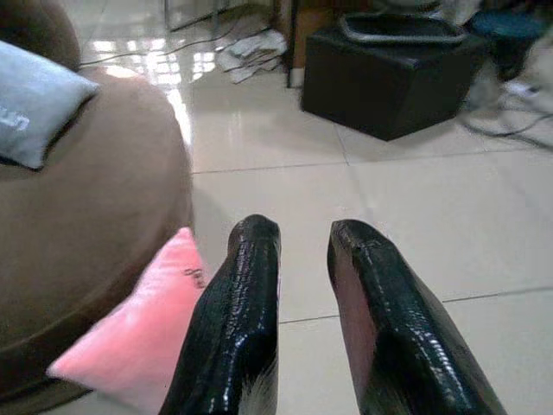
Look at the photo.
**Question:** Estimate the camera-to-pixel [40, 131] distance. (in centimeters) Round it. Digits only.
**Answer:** 61

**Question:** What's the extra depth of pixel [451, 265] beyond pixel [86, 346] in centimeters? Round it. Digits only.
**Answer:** 48

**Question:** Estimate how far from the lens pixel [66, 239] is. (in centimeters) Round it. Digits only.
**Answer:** 53

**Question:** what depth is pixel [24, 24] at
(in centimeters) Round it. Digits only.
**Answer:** 78

